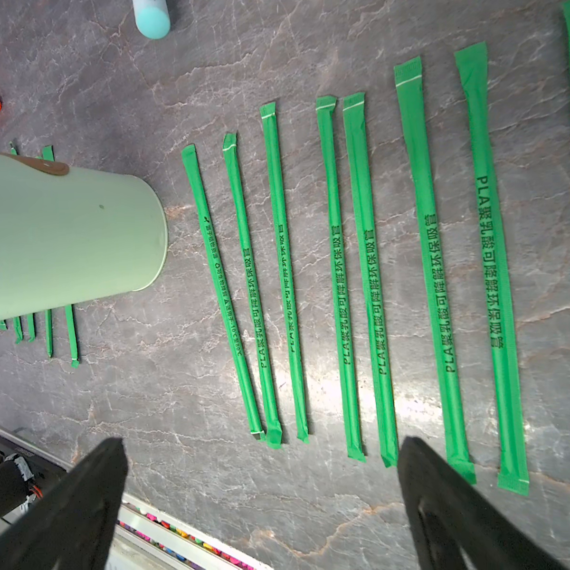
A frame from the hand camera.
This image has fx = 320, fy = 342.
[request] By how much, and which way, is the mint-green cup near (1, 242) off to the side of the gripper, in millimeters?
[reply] left: 146 millimeters
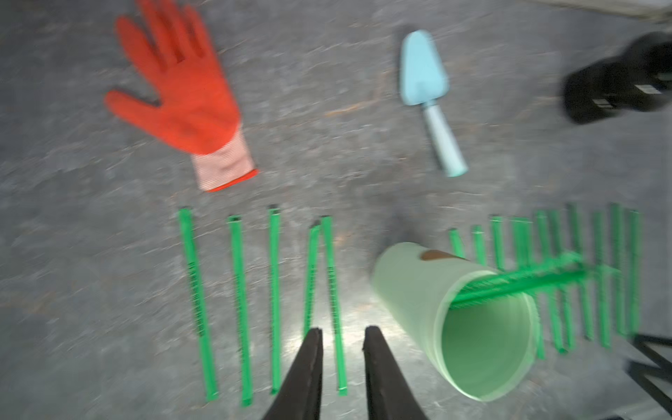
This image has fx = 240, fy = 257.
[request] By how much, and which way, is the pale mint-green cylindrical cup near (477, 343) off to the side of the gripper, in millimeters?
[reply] right: 153 millimeters
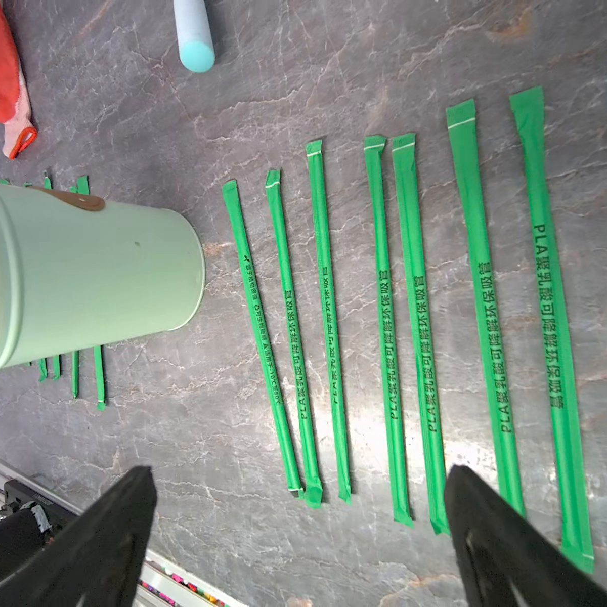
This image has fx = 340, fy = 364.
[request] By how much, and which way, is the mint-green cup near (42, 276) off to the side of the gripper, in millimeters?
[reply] left: 141 millimeters
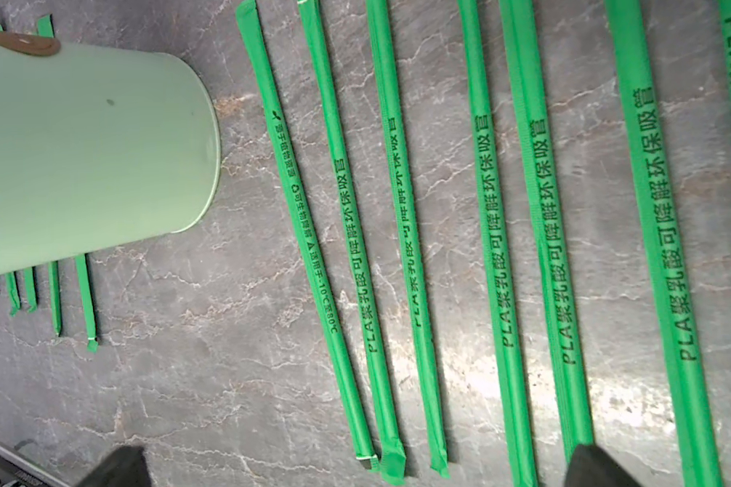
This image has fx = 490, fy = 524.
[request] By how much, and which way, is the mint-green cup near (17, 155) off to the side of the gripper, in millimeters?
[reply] left: 136 millimeters
